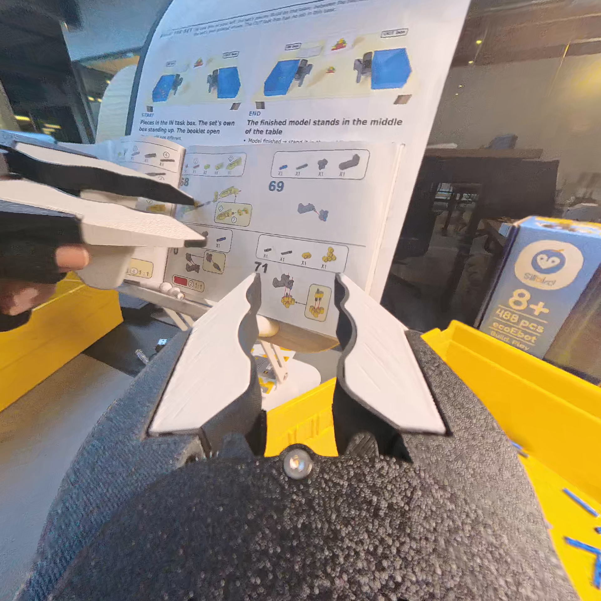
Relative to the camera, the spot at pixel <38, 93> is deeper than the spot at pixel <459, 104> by 183.9 cm.
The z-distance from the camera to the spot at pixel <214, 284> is 21.1 cm.
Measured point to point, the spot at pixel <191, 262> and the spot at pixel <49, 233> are 9.8 cm apart.
